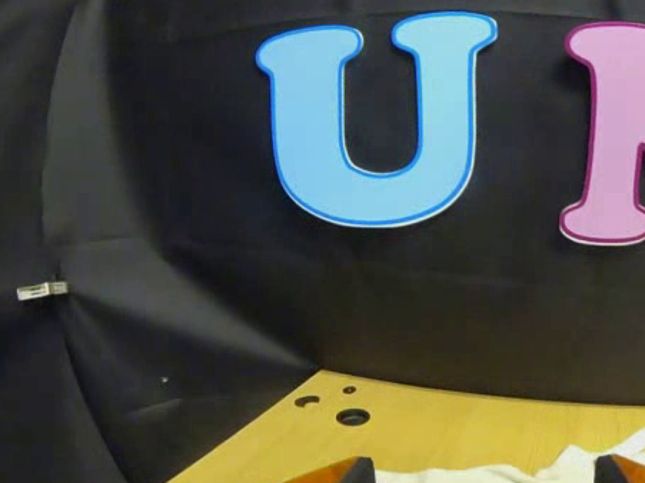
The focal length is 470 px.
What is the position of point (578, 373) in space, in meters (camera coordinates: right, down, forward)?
(0.370, 0.230, 0.578)

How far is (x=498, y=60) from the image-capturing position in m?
0.486

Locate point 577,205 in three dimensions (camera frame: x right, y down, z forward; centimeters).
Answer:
(30.1, -5.3, 48.5)

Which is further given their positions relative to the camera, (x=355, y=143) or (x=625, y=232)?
(x=355, y=143)

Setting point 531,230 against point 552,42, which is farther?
point 531,230

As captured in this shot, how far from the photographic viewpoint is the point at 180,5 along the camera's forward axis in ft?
2.319

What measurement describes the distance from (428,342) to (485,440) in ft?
0.648

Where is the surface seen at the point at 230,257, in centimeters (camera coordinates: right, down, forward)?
(-16.3, 3.1, 79.9)

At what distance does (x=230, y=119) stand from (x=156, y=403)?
0.625 meters

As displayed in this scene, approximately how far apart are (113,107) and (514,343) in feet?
2.899

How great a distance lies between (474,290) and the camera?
23.73 inches

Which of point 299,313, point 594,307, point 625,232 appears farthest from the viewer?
point 299,313

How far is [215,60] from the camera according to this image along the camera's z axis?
689 millimetres

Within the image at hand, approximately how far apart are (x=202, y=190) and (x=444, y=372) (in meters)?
0.534

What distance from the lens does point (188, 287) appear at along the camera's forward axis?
34.25 inches

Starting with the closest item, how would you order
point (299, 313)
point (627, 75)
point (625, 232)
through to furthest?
point (627, 75) < point (625, 232) < point (299, 313)

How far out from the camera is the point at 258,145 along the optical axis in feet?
2.260

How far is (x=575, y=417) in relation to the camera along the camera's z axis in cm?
57.9

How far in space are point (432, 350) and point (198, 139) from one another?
55.2 cm

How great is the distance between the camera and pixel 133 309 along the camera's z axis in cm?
84.6

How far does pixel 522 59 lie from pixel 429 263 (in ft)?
1.091

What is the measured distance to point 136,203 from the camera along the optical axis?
84.9 cm

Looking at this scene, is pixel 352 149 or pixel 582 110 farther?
pixel 352 149
